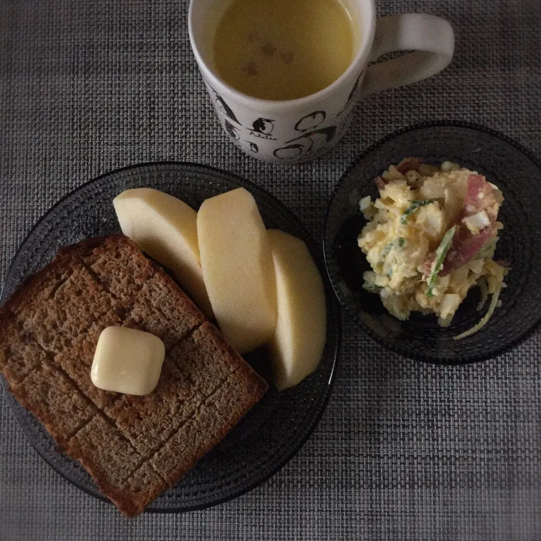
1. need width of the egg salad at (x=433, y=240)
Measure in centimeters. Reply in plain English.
The estimated width of the egg salad at (x=433, y=240) is 6.8 centimeters.
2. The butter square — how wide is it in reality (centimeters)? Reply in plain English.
A grasp on the butter square requires a jaw opening of about 3.3 centimeters.
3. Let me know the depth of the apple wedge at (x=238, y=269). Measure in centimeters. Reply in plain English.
Seen from the camera, the apple wedge at (x=238, y=269) lies at a depth of 41.8 centimeters.
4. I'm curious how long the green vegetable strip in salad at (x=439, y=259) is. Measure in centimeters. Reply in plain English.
The physical length of the green vegetable strip in salad at (x=439, y=259) comes to roughly 3.5 centimeters.
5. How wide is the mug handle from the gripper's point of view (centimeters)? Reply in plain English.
The estimated width of the mug handle is 3.2 centimeters.
